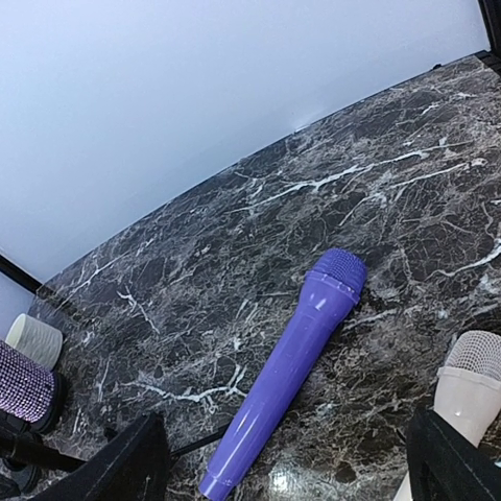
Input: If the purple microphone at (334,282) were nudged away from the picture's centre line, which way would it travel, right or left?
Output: right
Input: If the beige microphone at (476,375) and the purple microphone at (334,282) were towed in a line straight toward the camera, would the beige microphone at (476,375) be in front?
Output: yes
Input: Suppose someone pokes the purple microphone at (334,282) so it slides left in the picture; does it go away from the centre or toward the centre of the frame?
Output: toward the centre
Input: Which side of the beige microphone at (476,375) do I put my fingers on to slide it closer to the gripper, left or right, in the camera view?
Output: right
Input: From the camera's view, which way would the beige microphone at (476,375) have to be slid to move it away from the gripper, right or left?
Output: right
